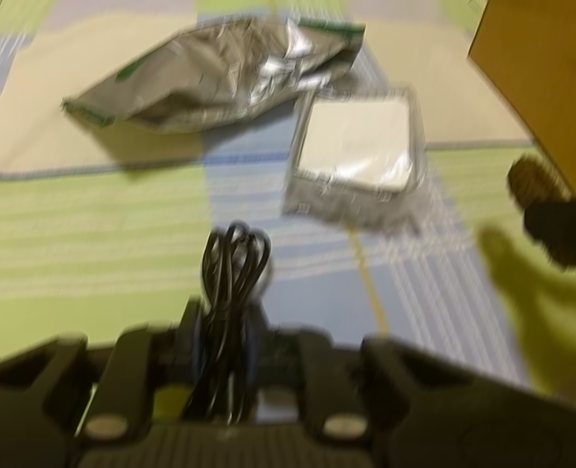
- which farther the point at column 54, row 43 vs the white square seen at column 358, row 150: the point at column 54, row 43
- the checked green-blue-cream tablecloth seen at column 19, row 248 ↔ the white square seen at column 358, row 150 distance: 7 inches
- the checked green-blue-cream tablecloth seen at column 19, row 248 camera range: 7 inches
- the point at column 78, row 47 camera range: 10 inches
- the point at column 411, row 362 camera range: 3 inches
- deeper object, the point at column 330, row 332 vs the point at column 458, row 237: the point at column 458, row 237
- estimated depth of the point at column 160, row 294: 7 inches
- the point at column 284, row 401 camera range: 6 inches
